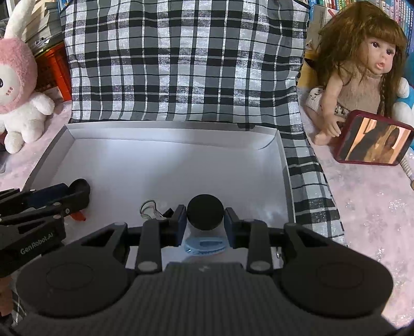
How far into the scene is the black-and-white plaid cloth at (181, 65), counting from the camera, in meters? 0.262
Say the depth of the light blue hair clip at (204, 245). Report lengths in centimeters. 15.5
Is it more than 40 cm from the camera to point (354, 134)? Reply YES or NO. NO
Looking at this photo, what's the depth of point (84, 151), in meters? 0.239
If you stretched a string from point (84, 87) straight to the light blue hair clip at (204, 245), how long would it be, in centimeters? 31.7
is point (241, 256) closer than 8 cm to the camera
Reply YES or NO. NO
